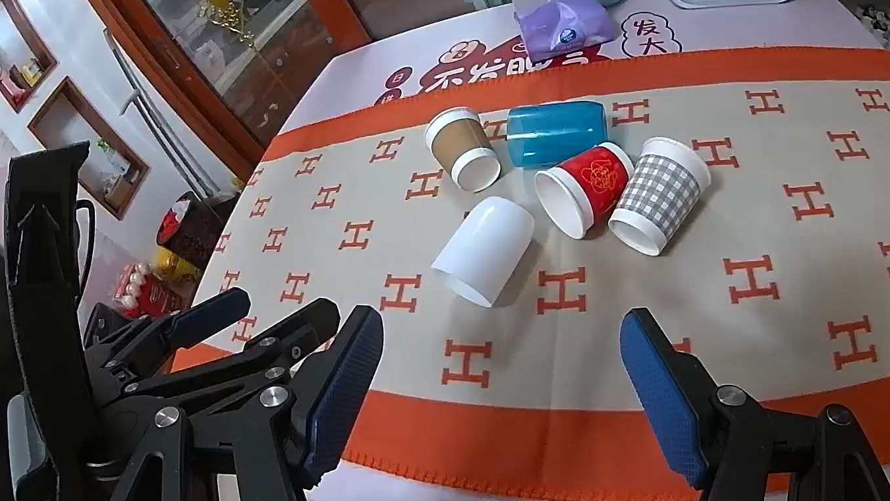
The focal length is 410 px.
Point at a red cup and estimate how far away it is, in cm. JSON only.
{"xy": [584, 188], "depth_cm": 36.4}
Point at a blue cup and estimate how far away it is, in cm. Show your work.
Location: (543, 134)
Edge pixels: (507, 140), (606, 128)
Size in the image = sqrt((606 - 507)^2 + (140 - 128)^2) = 100 px
True size: about 11.1 cm
Distance from the camera = focal length * true size / size in the image = 410 * 11.1 / 100 = 45.5 cm
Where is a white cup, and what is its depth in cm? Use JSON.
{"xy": [481, 254], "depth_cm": 37.0}
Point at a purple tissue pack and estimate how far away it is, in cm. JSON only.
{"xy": [566, 24], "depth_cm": 57.6}
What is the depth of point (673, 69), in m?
0.511
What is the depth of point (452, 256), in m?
0.373
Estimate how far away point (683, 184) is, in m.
0.334
